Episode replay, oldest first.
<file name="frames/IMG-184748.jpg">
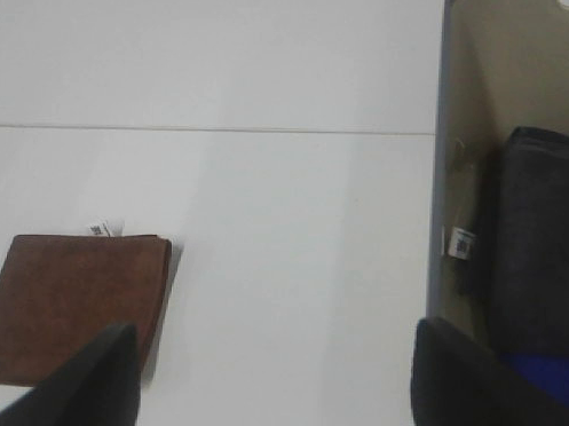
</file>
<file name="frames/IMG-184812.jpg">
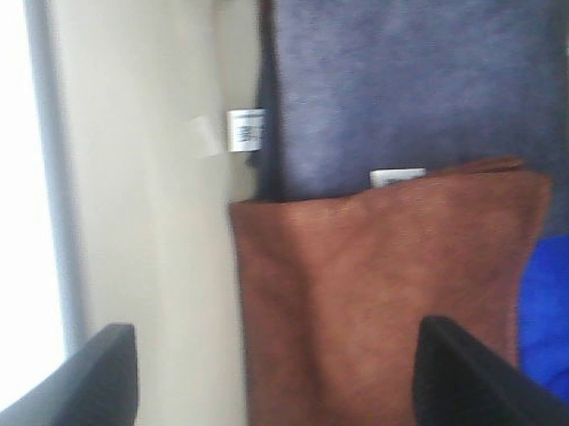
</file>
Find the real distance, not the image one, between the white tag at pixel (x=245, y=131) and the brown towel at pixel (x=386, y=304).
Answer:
roughly 143 mm
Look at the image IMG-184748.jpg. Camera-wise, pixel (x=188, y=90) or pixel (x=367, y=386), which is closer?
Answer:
pixel (x=367, y=386)
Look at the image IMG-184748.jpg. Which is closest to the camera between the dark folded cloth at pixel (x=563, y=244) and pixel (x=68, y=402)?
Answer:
pixel (x=68, y=402)
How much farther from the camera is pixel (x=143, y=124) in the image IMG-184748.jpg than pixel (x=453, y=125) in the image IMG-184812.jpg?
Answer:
323 mm
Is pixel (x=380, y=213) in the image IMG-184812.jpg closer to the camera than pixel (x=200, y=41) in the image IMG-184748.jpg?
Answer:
yep
